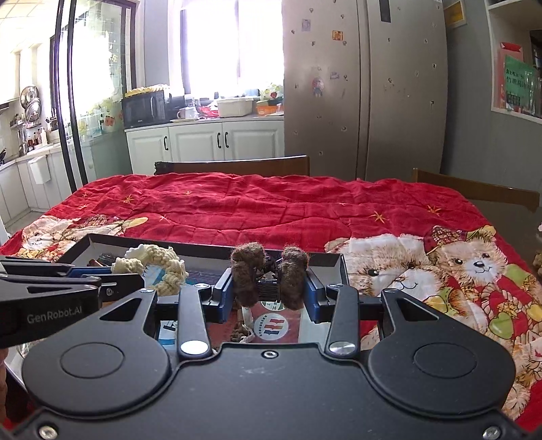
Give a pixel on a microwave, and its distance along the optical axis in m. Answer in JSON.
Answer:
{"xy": [144, 107], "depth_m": 1.691}

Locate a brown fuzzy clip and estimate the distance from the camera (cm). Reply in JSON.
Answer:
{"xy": [267, 274], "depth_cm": 13.3}

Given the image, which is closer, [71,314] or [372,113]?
[71,314]

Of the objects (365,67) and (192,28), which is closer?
(365,67)

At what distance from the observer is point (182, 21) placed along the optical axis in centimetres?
172.3

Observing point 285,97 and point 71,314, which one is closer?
point 71,314

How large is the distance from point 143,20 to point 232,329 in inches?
104.92

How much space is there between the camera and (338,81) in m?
1.10

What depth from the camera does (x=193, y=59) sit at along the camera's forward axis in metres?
1.89

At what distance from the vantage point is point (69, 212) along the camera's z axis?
1.403 feet

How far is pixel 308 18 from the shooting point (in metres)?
0.97

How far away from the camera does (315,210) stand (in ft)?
1.31

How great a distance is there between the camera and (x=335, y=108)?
1.16m

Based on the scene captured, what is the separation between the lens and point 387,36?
0.93 meters

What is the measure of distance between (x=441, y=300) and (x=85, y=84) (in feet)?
7.53

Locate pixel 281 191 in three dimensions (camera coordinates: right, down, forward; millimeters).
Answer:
(22, -41, 468)

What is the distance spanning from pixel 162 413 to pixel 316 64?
1323 millimetres

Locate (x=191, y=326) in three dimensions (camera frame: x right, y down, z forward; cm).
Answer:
(-2.3, 3.3, 6.5)

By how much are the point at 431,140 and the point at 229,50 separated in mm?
1711
